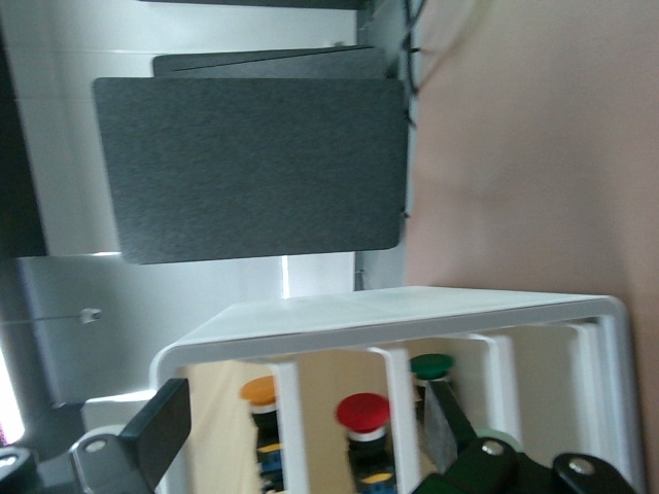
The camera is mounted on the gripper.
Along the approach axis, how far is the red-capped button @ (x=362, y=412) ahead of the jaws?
0.105m

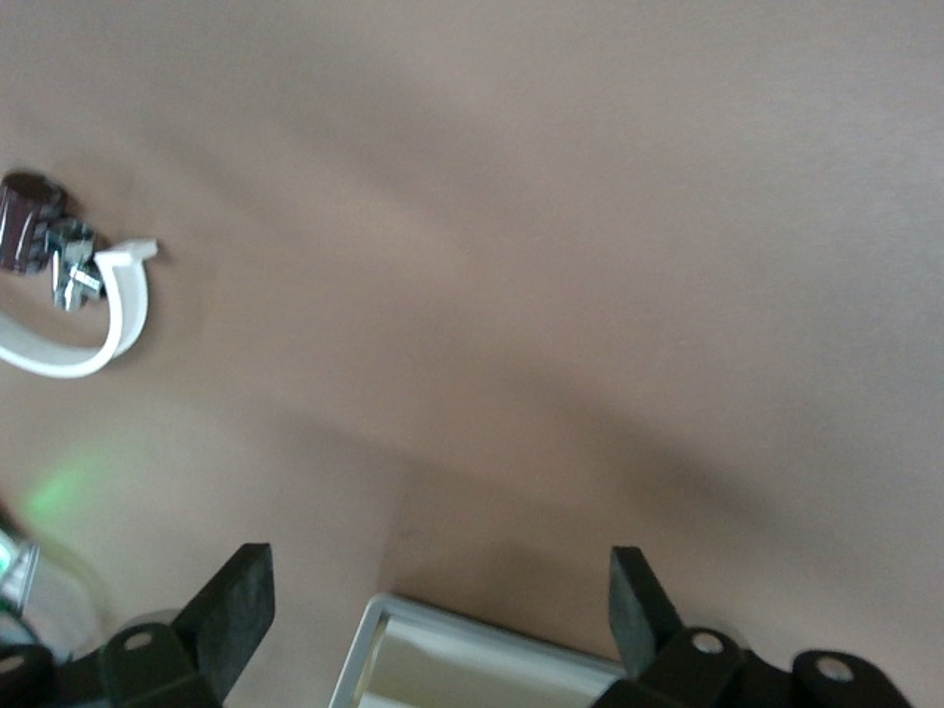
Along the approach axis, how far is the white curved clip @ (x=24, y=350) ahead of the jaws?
0.248m

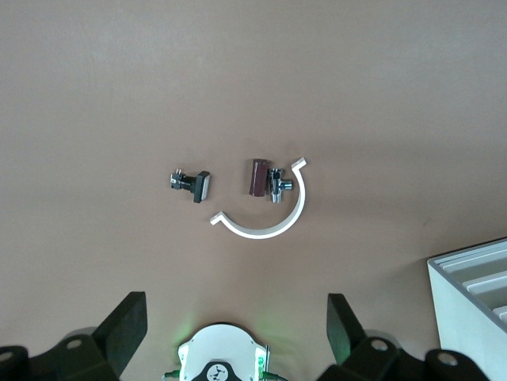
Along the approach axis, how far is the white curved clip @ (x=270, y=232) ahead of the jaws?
0.394m

